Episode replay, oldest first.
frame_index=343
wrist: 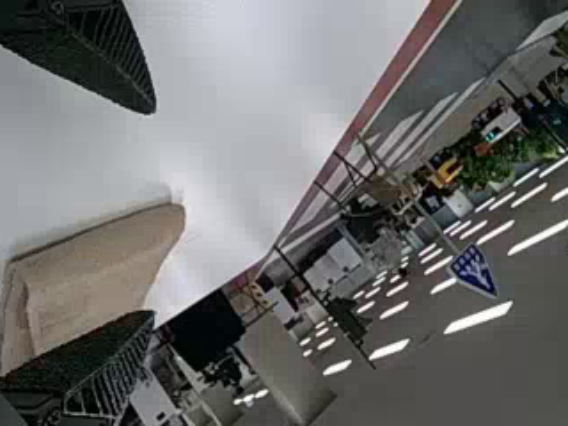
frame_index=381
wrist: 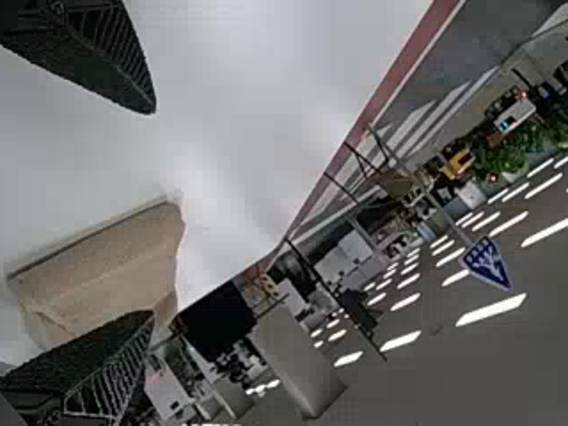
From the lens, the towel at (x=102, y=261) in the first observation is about 0.41m away.
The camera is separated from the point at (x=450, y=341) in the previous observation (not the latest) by 5.21m.
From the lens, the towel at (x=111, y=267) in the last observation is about 0.43m away.
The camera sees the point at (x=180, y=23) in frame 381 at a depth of 0.25m.
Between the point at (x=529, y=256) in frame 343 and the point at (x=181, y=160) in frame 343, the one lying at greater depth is the point at (x=529, y=256) in frame 343.
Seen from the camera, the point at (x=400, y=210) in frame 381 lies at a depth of 9.02m.
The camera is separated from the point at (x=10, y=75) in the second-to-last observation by 0.21m.
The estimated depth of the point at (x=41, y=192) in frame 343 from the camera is 0.30m.
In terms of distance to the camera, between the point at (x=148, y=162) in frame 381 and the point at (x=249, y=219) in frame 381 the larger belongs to the point at (x=249, y=219) in frame 381.
